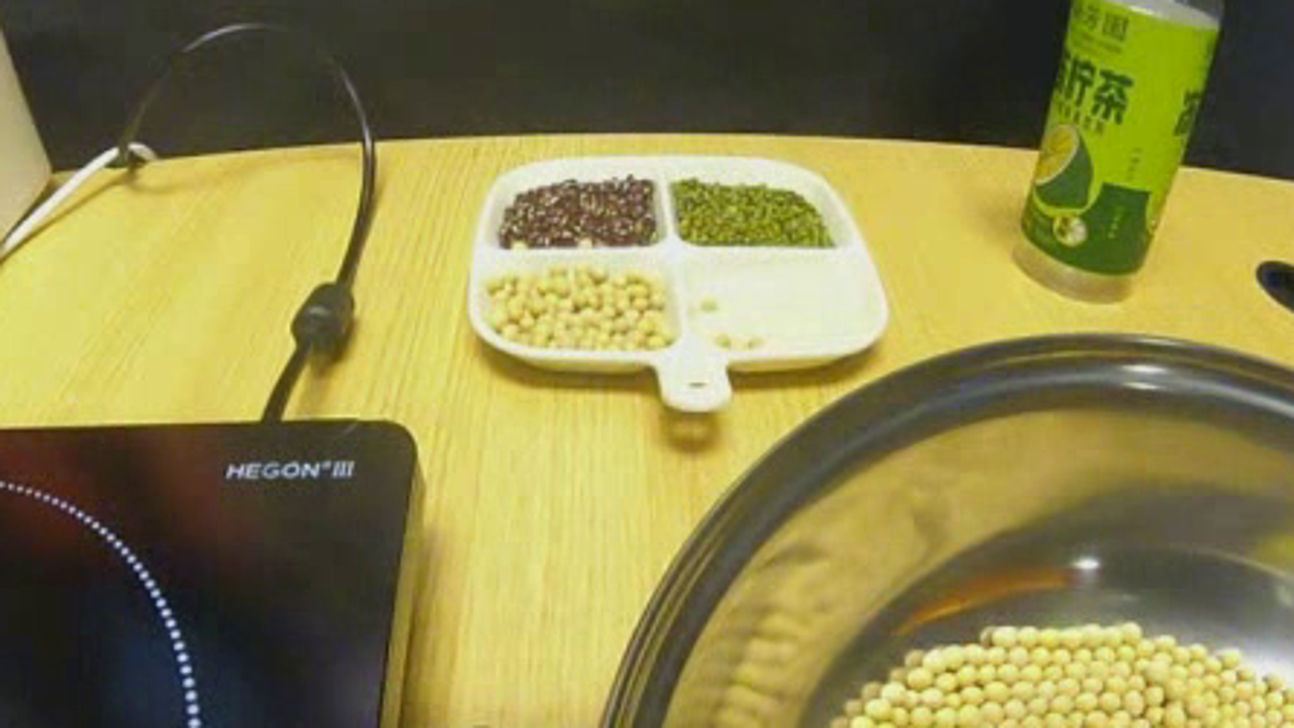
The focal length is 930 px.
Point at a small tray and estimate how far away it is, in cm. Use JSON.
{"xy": [776, 305], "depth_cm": 32.0}
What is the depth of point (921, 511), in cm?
19.9
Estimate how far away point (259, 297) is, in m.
0.355
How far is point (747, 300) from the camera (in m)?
0.322
